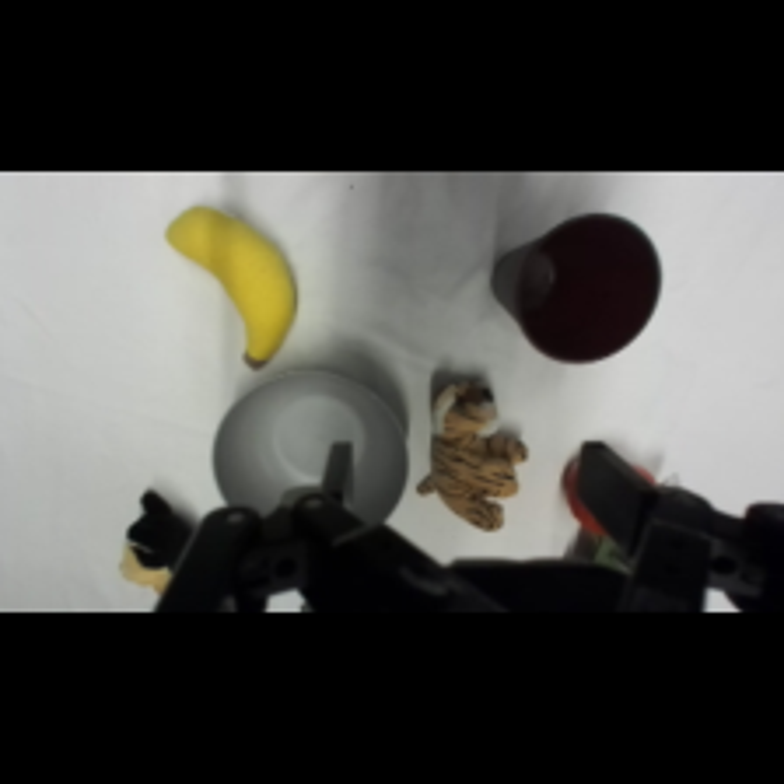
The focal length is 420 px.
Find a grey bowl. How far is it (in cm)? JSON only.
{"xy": [306, 439], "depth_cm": 43.2}
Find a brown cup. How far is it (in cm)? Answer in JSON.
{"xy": [586, 285], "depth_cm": 34.4}
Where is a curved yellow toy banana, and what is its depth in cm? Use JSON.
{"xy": [239, 281], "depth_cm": 35.3}
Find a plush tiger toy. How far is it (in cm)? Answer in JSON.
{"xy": [470, 453], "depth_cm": 39.0}
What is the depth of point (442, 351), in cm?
41.4
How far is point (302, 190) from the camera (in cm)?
36.9
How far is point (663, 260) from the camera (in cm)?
39.5
